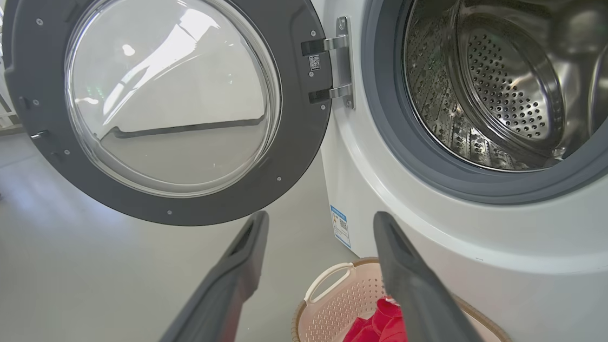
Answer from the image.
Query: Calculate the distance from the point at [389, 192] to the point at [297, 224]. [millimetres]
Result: Around 392 mm, point to point.
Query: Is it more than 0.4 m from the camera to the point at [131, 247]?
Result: yes
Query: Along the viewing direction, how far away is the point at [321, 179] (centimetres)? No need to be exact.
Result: 94 cm from the camera.
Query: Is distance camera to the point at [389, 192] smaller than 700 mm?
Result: yes
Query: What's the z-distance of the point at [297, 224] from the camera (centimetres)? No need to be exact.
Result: The camera is 77 cm from the point at [297, 224].
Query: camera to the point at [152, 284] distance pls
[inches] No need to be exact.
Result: That's 26 in.
